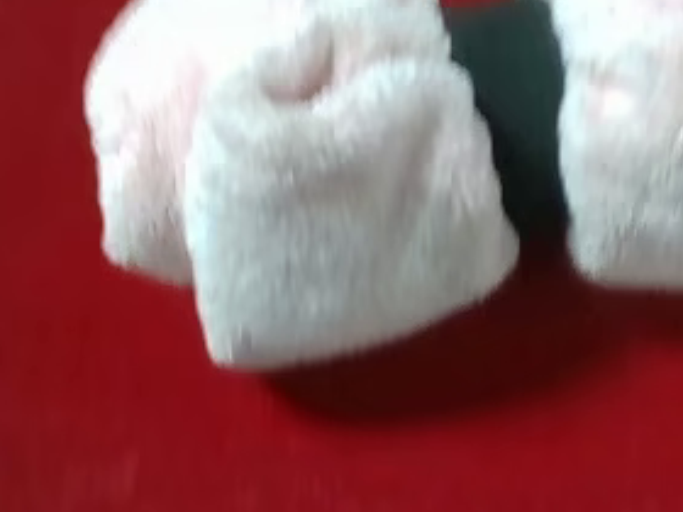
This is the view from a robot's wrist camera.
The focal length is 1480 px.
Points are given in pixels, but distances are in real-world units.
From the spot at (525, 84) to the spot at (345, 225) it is 0.053 m.
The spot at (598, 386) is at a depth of 0.377 m.
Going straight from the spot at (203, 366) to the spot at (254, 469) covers 0.031 m.
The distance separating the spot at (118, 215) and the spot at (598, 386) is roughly 0.128 m.
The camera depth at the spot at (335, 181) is 0.313 m.
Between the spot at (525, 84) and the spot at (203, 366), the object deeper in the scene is the spot at (203, 366).
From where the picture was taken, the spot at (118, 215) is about 0.344 m away.
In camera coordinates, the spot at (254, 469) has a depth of 0.379 m.
